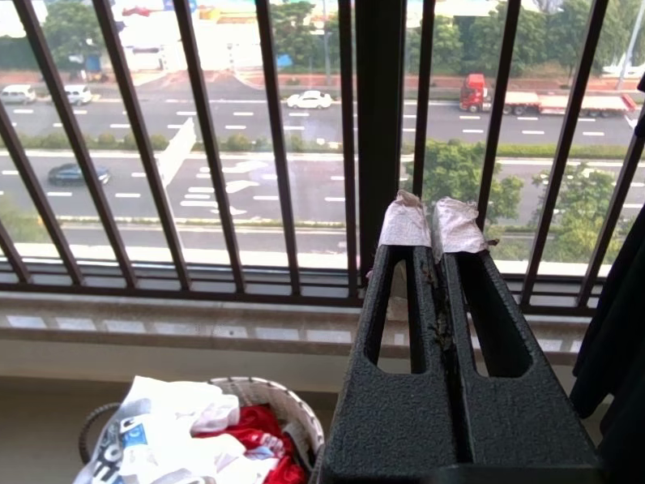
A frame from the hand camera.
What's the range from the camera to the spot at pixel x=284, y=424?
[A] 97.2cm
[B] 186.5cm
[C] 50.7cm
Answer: [A]
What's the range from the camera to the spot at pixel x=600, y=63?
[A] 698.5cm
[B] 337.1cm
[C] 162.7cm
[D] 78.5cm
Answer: [D]
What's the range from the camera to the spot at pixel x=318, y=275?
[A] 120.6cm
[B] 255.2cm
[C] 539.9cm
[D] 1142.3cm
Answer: [A]
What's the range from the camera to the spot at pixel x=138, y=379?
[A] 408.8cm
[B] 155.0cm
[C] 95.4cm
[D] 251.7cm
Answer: [C]
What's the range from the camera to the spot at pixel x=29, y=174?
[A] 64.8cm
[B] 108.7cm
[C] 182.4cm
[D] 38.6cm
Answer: [B]
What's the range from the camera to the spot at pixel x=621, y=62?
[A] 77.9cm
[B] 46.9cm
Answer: [A]
